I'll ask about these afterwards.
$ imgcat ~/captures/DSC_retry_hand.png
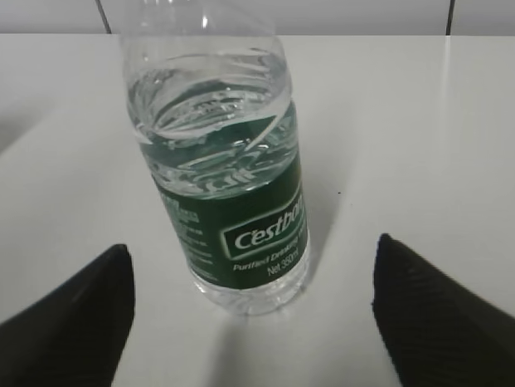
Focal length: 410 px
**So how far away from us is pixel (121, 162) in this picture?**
~301 millimetres.

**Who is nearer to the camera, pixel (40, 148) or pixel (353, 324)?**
Pixel (353, 324).

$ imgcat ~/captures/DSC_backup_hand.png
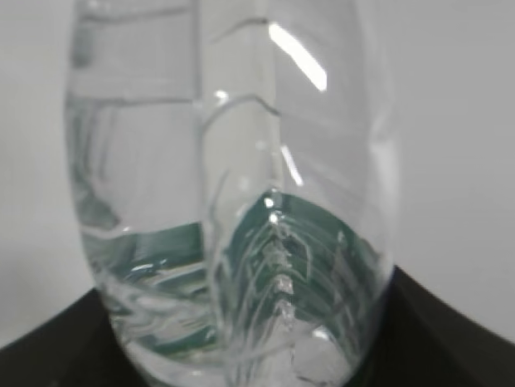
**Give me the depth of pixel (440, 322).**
~78 millimetres.

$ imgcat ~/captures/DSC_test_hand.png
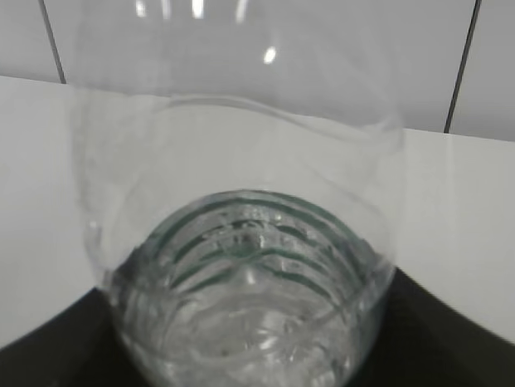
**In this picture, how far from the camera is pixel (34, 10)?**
~423 millimetres.

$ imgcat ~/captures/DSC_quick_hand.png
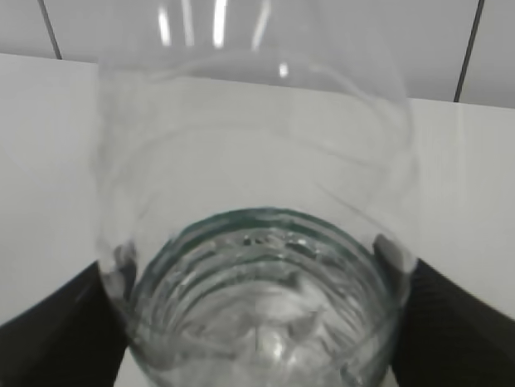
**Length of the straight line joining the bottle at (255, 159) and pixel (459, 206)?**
~131 millimetres.

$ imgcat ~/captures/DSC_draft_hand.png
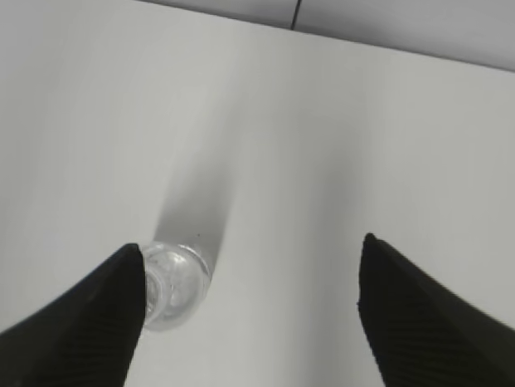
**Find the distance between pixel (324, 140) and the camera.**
~401 millimetres.

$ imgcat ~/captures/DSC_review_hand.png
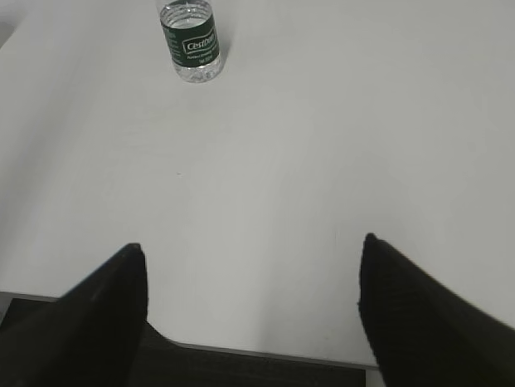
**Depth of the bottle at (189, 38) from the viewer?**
~438 millimetres.

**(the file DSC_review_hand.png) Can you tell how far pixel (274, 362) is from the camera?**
~321 millimetres.

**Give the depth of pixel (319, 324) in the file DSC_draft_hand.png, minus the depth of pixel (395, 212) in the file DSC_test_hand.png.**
122 millimetres.

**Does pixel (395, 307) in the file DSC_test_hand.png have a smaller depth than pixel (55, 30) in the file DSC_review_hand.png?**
Yes.

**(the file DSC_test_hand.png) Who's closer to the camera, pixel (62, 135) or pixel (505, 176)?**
Pixel (505, 176).

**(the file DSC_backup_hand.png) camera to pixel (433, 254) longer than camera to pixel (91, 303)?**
Yes.

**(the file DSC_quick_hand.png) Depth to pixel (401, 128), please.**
~291 millimetres.

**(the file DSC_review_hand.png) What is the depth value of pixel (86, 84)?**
~502 millimetres.

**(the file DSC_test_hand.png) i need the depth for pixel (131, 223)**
~256 millimetres.

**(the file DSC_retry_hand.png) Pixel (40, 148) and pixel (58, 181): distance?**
~58 millimetres.

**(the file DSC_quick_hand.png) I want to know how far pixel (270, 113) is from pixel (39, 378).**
~274 millimetres.

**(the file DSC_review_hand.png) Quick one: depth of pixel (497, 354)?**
~66 millimetres.

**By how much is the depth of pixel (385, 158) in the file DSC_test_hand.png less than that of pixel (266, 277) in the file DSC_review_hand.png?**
51 millimetres.

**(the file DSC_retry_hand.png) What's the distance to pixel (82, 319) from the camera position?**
~90 millimetres.

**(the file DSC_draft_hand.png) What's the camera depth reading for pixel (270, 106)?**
~404 millimetres.

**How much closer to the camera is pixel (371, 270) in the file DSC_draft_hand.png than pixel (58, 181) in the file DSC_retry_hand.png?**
185 millimetres.

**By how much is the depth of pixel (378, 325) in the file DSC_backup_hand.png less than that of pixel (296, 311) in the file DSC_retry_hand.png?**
95 millimetres.

